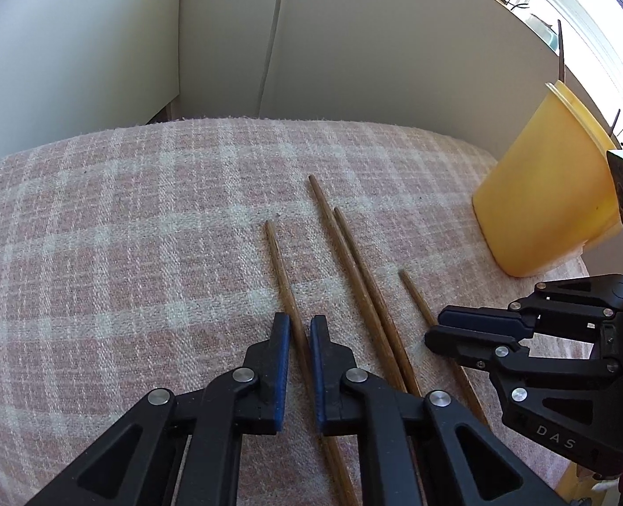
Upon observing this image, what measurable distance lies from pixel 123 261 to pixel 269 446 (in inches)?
3.80

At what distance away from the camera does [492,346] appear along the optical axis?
99 mm

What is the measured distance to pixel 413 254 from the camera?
14.6cm

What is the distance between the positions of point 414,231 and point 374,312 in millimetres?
62

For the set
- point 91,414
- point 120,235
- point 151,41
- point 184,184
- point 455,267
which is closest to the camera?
point 91,414

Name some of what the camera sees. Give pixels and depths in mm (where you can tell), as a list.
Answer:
- cable (271,41)
- pink checked cloth (119,222): 105 mm
- yellow cup (548,196)

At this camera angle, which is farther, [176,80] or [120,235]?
[176,80]

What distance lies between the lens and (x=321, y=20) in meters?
0.171

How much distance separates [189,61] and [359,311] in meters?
0.301

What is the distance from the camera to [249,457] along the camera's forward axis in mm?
78

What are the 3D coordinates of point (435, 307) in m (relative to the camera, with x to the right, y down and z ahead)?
(0.067, 0.029, 0.134)

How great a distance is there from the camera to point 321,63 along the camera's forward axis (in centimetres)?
20.8

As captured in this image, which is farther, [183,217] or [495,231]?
[495,231]

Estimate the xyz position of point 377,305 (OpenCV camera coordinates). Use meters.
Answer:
(0.031, 0.024, 0.123)

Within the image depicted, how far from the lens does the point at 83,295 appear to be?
8.5 centimetres

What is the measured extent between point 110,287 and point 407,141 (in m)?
0.229

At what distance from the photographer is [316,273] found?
0.123 m

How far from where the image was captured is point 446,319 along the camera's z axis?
129 millimetres
